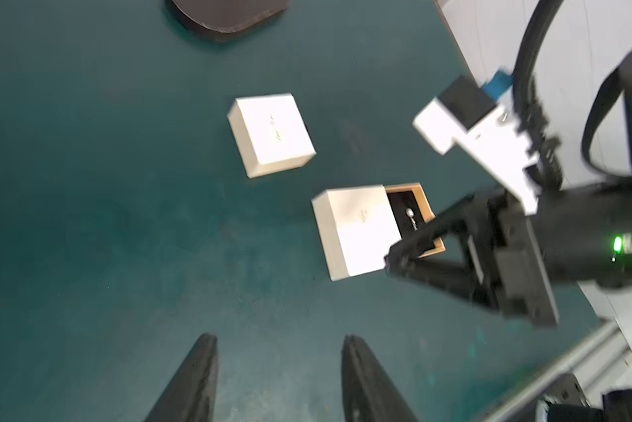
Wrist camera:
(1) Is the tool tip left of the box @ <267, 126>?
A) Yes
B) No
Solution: B
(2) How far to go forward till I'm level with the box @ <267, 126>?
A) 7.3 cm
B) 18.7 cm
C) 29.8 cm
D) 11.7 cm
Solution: C
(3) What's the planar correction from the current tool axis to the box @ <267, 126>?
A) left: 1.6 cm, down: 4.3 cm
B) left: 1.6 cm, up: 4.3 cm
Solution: A
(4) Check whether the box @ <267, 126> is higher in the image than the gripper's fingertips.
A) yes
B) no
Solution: A
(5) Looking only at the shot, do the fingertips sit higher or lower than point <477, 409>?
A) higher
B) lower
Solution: A
